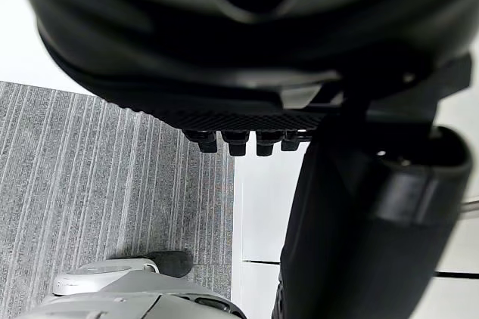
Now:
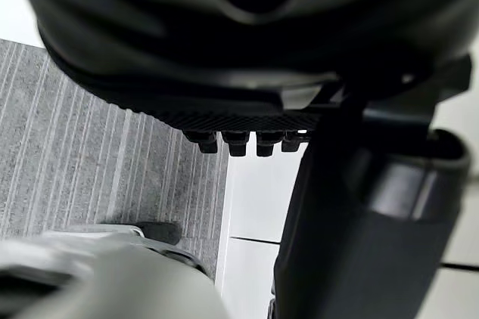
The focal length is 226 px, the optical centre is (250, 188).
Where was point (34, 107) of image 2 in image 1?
[41, 145]
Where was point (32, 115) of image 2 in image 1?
[39, 153]
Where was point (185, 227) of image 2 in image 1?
[196, 254]
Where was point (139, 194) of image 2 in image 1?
[148, 224]
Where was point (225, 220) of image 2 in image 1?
[235, 243]
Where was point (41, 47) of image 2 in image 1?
[47, 87]
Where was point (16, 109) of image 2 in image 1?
[23, 149]
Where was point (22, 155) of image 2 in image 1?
[29, 193]
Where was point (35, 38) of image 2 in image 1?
[41, 80]
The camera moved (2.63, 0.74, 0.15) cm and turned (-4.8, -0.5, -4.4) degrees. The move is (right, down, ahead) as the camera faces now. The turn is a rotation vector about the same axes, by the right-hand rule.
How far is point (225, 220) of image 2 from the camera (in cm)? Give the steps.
Match in image 1: (235, 243)
Lens distortion: small
Corrected for the turn = (235, 243) rotated by (4.8, 0.5, 4.4) degrees = (234, 222)
Parallax in x = 234 - 225 = 9 px, too small to triangulate
Depth ≈ 63.8 cm
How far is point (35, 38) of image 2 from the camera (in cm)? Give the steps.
Match in image 1: (41, 80)
Lens distortion: too large to triangulate
Depth ≈ 53.7 cm
